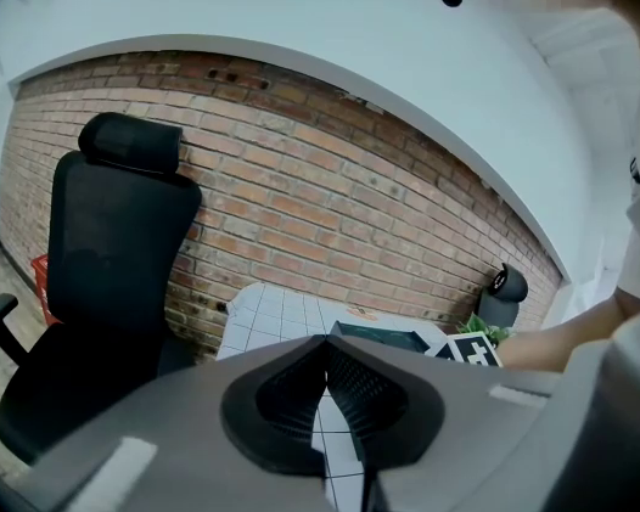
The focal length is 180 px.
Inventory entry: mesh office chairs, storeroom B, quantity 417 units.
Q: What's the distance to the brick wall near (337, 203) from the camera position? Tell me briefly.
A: Close to 22.5 inches.
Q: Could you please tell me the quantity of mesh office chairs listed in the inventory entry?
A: The listed quantity is 417 units.
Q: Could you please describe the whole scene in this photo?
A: A gripper with two dark, textured fingers points towards a white table marked with a grid of dark lines. Behind it is a brick wall with a pale surface above, and a black chair with a headrest stands on the left. On the right there are a person's arm, a black-and-white patterned marker, some green leaves and another dark chair.
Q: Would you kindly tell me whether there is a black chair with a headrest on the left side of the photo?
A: Yes, there is.
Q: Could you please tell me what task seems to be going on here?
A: A gripper is being held over or near a grid-marked table, but the exact task isn't clear.
